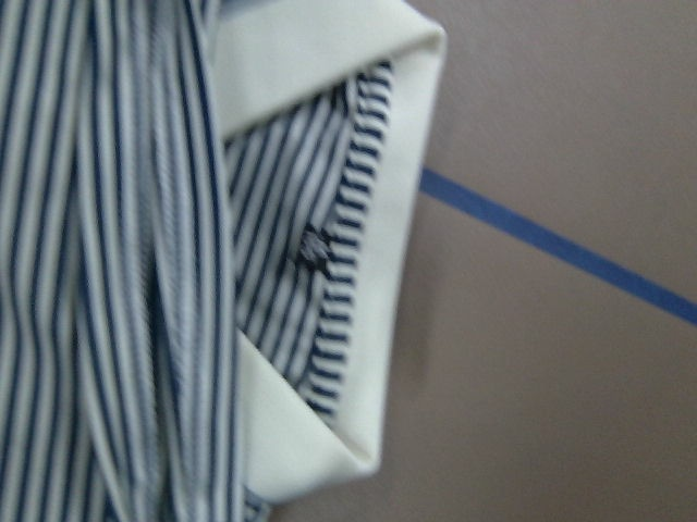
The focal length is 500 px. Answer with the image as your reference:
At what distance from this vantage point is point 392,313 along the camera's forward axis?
7.63 inches

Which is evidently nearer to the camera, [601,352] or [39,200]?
[39,200]

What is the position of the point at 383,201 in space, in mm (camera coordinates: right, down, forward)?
(13, -22, 188)

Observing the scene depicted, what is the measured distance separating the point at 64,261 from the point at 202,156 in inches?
2.10

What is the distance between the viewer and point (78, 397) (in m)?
0.158

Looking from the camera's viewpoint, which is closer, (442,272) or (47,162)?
(47,162)

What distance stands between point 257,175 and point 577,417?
17.3 centimetres

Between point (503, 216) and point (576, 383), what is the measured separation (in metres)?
0.082

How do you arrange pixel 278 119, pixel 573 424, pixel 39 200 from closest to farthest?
pixel 39 200 < pixel 278 119 < pixel 573 424

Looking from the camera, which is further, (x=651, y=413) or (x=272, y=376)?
(x=651, y=413)

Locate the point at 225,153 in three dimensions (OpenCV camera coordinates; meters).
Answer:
(-0.042, -0.036, 0.171)

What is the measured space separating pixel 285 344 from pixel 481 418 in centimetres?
9.1

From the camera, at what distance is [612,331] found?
22.9 centimetres

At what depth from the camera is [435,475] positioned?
0.665 feet

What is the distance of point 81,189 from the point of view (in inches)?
6.10

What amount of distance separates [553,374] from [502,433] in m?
0.035

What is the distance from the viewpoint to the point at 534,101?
0.215 metres

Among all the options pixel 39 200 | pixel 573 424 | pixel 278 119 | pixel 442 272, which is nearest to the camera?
pixel 39 200

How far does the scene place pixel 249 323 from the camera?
0.172m

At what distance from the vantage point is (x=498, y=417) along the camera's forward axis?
0.211 meters

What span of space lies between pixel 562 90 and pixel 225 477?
0.673ft

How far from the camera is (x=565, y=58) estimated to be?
22.0 centimetres

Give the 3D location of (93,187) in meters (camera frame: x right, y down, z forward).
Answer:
(-0.080, -0.022, 0.156)
